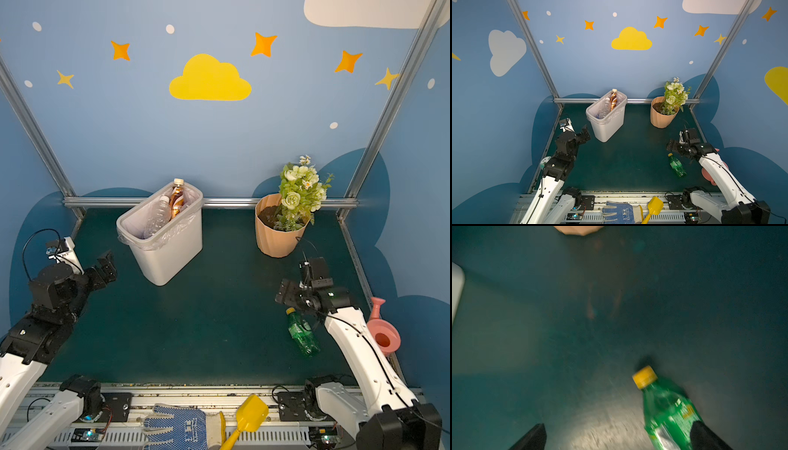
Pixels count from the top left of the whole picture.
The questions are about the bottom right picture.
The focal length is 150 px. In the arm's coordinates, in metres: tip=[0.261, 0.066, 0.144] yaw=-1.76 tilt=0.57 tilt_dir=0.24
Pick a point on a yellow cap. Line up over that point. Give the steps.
Yellow cap: at (645, 378)
Where the gripper would land: (633, 388)
Error right in the image ≈ 0.019 m
Error up in the image ≈ 0.019 m
Image right, in the arm's axes = (cos(yaw), sin(yaw)) = (cos(-1.76), sin(-1.76)) = (-0.188, -0.982)
Image up, in the arm's axes = (-sin(yaw), cos(yaw)) = (0.982, -0.188)
Move = error right × image right + error up × image up = 0.019 × (-0.188, -0.982) + 0.019 × (0.982, -0.188) = (0.015, -0.022) m
Target = tip + move = (0.261, 0.066) + (0.015, -0.022) = (0.276, 0.044) m
Length of the move = √(0.015² + (-0.022)²) = 0.027 m
Lined up to begin with (within 0.02 m)? 0.027 ≥ 0.02, so no
